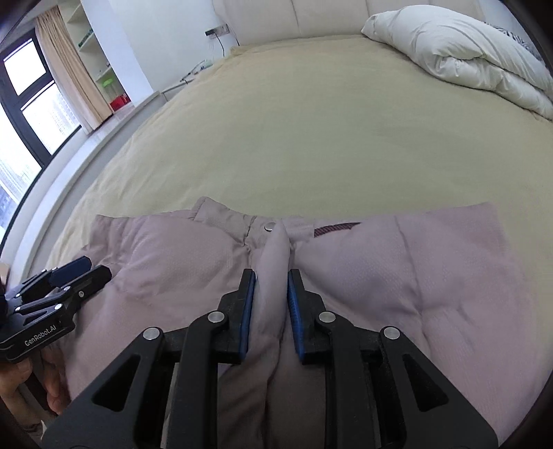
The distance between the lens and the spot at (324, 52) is 761 millimetres.
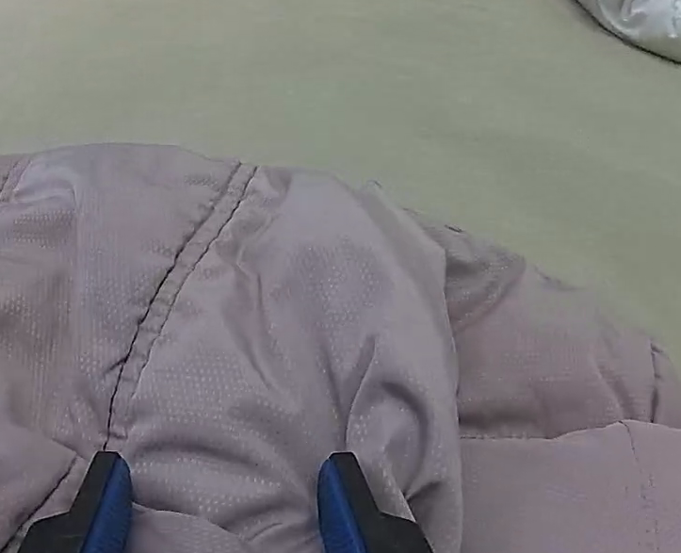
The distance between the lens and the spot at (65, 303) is 153 millimetres.
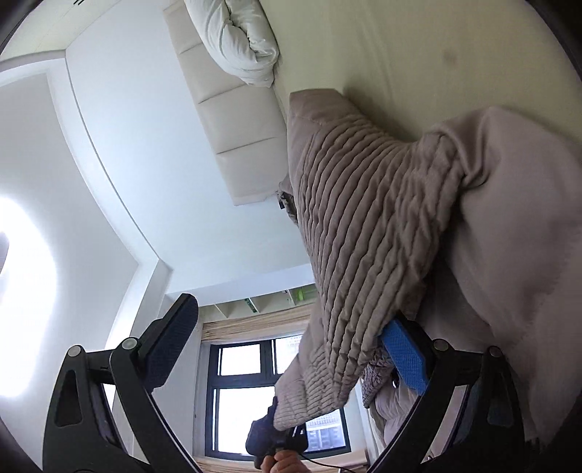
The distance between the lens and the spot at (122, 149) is 1664 millimetres.
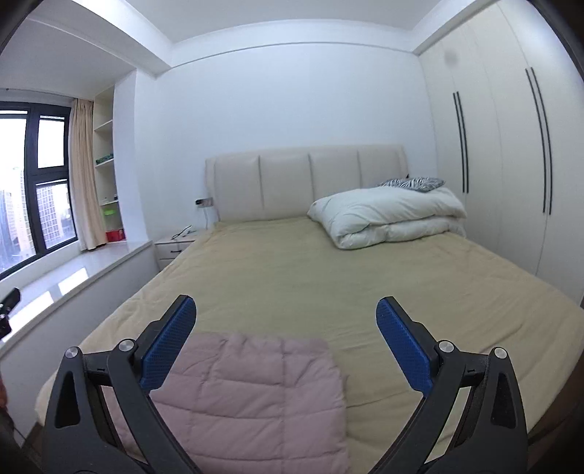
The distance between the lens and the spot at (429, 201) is 1101 millimetres.
